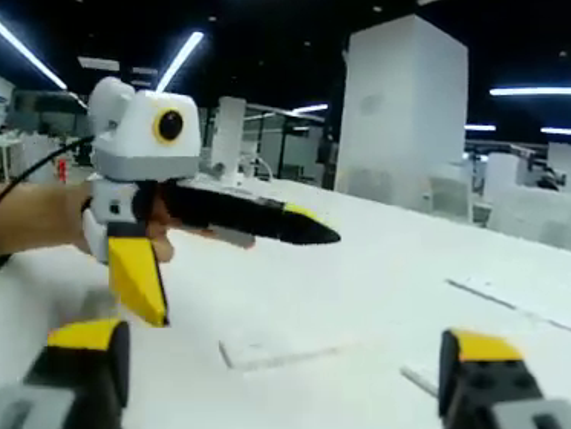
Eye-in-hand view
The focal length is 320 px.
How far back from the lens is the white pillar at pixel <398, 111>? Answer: roughly 8.5 feet
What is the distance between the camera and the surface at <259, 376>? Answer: roughly 0.7 feet
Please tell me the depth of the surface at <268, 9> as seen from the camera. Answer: roughly 9.5 feet
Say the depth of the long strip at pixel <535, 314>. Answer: roughly 0.9 feet
